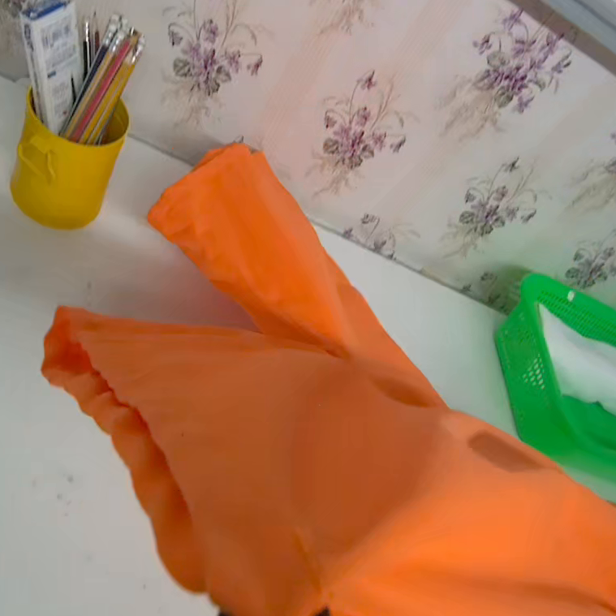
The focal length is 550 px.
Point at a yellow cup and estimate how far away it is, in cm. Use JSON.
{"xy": [60, 175], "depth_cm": 50.5}
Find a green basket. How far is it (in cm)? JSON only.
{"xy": [558, 429], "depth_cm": 68.6}
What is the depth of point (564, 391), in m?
0.777
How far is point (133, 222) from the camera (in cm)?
61.3
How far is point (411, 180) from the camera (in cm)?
74.6
